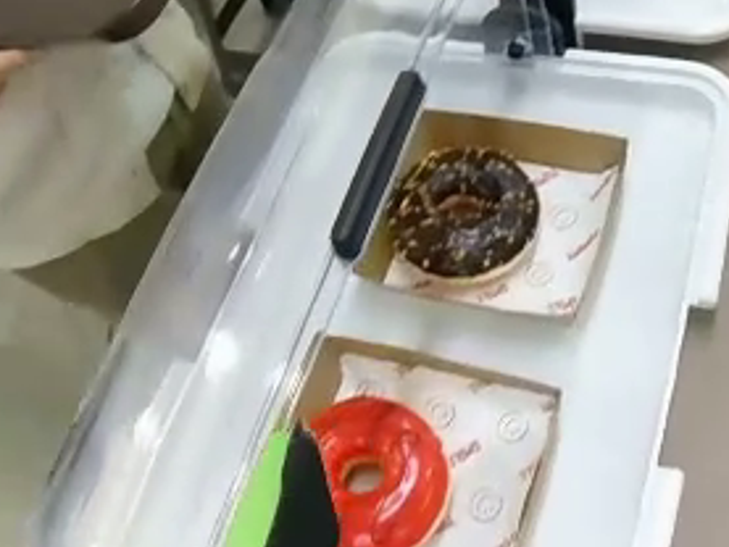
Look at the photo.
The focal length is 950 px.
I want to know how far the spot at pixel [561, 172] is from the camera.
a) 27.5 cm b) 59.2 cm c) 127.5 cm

b

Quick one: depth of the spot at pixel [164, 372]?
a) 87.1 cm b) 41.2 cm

b

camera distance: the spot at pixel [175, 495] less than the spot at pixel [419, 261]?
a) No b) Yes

b

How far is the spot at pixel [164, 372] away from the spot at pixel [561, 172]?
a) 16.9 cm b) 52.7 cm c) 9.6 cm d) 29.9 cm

d

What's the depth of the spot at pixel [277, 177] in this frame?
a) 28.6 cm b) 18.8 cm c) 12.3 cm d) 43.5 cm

d

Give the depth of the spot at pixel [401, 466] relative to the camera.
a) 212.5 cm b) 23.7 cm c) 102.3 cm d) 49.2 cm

d

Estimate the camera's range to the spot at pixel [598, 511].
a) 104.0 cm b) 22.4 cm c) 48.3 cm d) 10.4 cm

c

